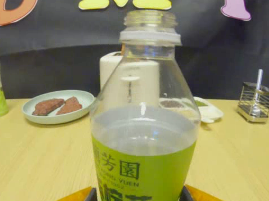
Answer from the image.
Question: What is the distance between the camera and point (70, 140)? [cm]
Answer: approximately 33.2 cm

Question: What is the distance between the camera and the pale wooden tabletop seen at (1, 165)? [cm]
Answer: approximately 22.4 cm

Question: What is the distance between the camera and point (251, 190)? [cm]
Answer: approximately 18.4 cm

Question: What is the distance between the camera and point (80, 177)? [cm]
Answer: approximately 22.7 cm

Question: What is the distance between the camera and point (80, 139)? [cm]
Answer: approximately 33.6 cm

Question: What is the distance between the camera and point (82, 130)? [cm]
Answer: approximately 37.7 cm

